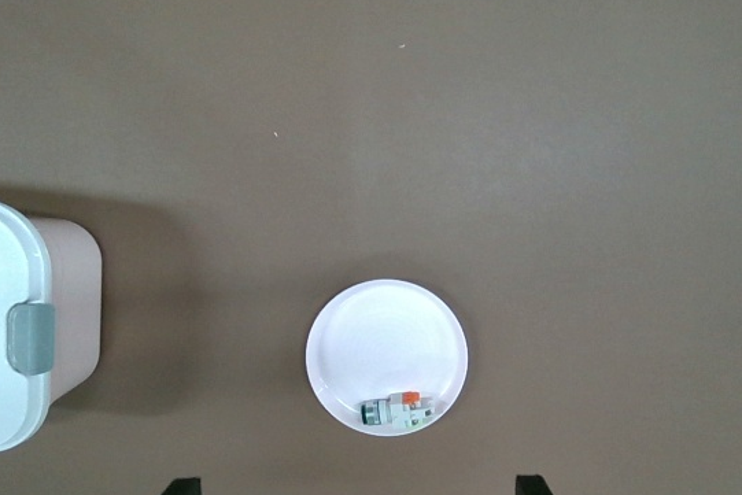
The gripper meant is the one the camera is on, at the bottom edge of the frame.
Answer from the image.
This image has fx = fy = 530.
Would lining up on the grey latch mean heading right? no
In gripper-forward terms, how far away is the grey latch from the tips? 30.9 cm
